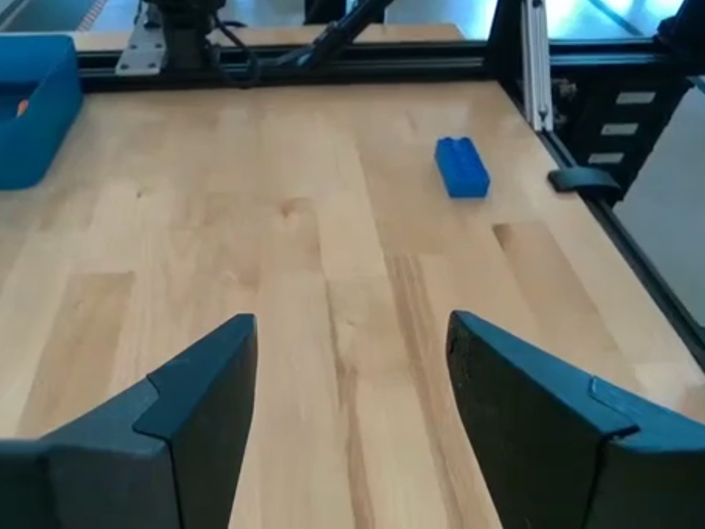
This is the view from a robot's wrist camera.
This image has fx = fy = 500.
Query: How wide does the small blue block @ (457,155) measure? In cm, please. Answer in JSON.
Result: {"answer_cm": 3.8}
